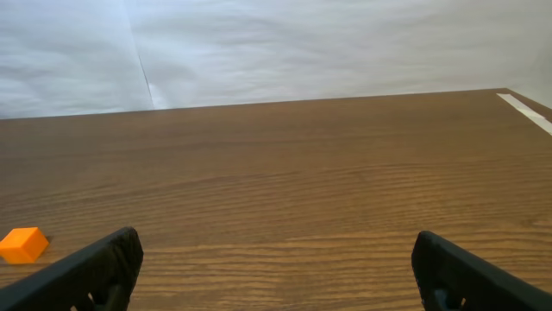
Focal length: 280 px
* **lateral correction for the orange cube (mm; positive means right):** -262
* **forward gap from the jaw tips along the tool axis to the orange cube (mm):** 135
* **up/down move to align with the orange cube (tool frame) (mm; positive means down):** +142
